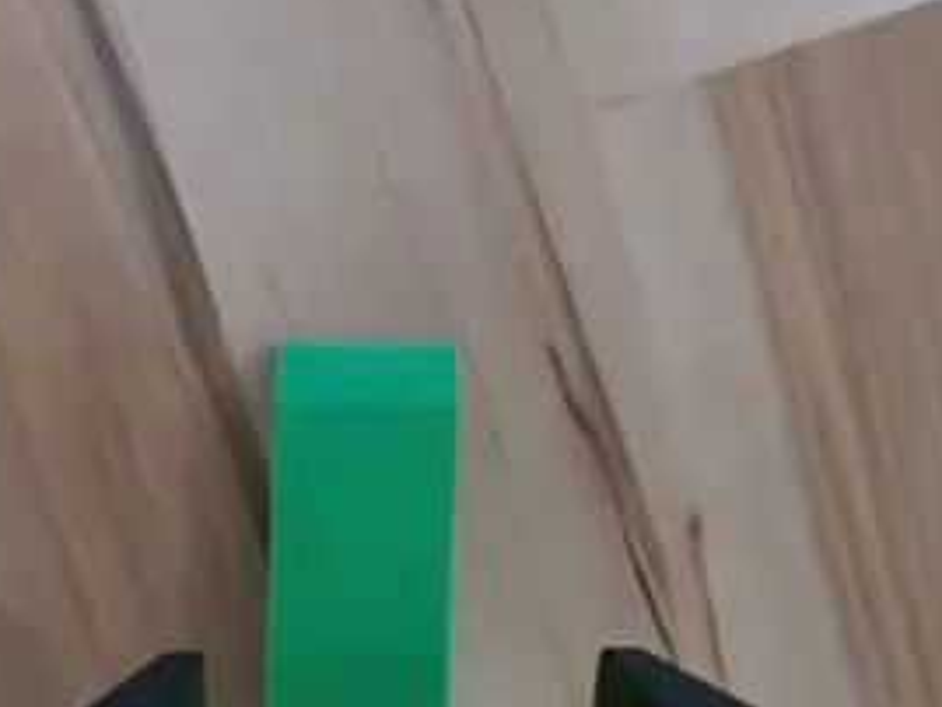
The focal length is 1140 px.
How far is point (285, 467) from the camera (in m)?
0.12
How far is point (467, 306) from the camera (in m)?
0.12
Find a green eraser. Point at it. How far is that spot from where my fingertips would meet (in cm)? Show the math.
Where the fingertips would meet: pixel (418, 696), depth: about 10.9 cm
Green eraser: pixel (369, 393), depth: about 11.7 cm
Ahead = object depth - fingertip depth = 11.7 - 10.9 = 0.8 cm
Right of the fingertips: about -0.4 cm
Down from the fingertips: about -3.0 cm
Straight-line distance = sqrt(ahead^2 + right^2 + down^2) = sqrt(0.8^2 + (-0.4)^2 + (-3.0)^2) = 3.1 cm
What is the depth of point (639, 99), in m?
0.12
